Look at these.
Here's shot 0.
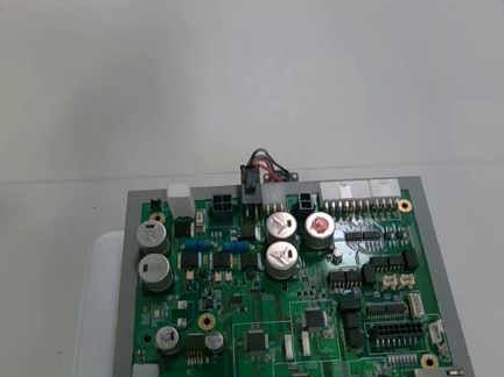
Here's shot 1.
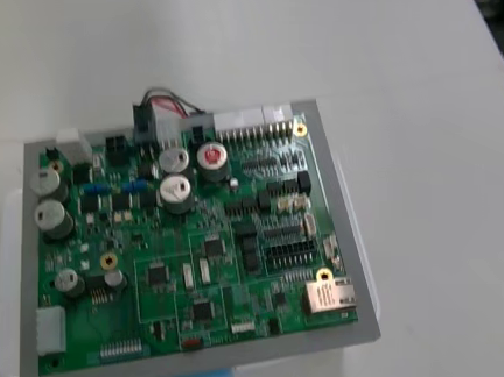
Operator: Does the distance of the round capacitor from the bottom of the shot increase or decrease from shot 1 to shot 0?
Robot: decrease
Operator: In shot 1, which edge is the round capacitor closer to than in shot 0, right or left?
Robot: left
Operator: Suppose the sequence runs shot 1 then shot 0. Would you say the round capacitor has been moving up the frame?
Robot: no
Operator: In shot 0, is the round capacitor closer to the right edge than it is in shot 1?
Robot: yes
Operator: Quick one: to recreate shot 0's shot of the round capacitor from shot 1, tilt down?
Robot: no
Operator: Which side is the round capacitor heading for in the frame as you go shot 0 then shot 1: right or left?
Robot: left
